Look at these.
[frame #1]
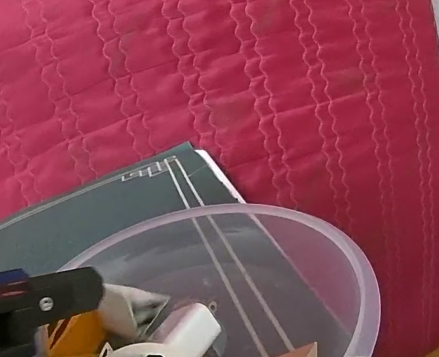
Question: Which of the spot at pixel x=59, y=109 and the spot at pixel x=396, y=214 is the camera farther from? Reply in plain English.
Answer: From the camera's viewpoint, the farther of the spot at pixel x=59, y=109 and the spot at pixel x=396, y=214 is the spot at pixel x=396, y=214.

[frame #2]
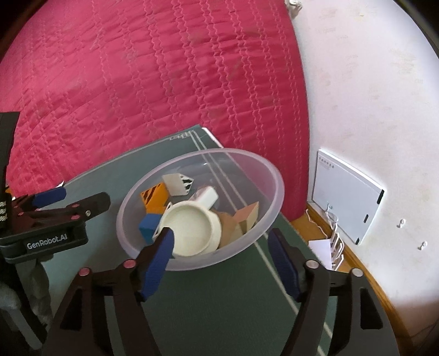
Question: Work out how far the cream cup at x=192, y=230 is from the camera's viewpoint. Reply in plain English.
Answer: The estimated depth of the cream cup at x=192, y=230 from the camera is 155 millimeters.

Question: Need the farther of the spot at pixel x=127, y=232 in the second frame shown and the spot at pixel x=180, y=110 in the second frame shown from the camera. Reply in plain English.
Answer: Looking at the spot at pixel x=127, y=232 in the second frame shown and the spot at pixel x=180, y=110 in the second frame shown, the one further back is the spot at pixel x=180, y=110 in the second frame shown.

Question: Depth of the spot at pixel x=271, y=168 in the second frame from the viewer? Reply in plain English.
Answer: The depth at the spot at pixel x=271, y=168 in the second frame is 216 millimeters.

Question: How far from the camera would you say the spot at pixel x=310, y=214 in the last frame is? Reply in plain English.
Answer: The camera is separated from the spot at pixel x=310, y=214 in the last frame by 971 millimeters.

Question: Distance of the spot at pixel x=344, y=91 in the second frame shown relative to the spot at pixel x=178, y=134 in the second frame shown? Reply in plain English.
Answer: Measured in 3D, the distance from the spot at pixel x=178, y=134 in the second frame shown to the spot at pixel x=344, y=91 in the second frame shown is 662 millimeters.

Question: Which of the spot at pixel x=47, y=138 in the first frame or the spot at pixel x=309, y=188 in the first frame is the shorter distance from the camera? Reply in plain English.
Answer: Comparing the spot at pixel x=47, y=138 in the first frame with the spot at pixel x=309, y=188 in the first frame, the nearer to the camera is the spot at pixel x=47, y=138 in the first frame.

